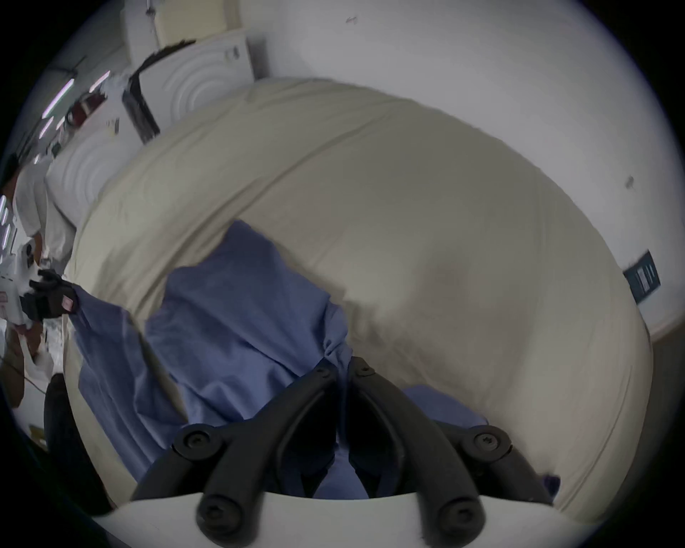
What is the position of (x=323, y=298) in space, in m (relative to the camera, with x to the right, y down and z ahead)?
(-0.013, 0.016, 0.134)

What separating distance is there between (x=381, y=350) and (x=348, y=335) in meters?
0.025

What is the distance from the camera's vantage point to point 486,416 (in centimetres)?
10.0

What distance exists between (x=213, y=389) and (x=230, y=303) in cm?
6.4

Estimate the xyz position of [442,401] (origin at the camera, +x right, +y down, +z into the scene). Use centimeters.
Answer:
(6.4, 8.2, 10.3)

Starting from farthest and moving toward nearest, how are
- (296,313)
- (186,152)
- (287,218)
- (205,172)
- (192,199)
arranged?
1. (186,152)
2. (205,172)
3. (192,199)
4. (287,218)
5. (296,313)

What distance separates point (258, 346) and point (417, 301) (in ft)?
0.385

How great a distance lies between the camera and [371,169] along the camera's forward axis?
8.49 inches

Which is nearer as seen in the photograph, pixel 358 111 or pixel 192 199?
pixel 192 199

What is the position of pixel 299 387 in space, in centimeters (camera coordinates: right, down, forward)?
(-1.8, 4.8, 7.5)

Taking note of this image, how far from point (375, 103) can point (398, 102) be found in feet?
0.230

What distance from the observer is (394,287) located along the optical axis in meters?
0.151

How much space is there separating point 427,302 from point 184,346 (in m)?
0.193

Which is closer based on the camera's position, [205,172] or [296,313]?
[296,313]

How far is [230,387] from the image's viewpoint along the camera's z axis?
0.358 ft

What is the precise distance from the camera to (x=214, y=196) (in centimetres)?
21.1

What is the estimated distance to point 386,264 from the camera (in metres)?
0.160

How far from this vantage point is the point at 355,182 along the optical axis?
205 millimetres

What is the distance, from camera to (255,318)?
130 millimetres

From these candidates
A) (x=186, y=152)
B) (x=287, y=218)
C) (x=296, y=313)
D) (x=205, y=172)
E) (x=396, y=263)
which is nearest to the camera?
(x=296, y=313)

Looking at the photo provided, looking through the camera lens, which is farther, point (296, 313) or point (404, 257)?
point (404, 257)

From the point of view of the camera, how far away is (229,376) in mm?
114

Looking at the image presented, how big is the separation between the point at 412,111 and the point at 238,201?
398 mm
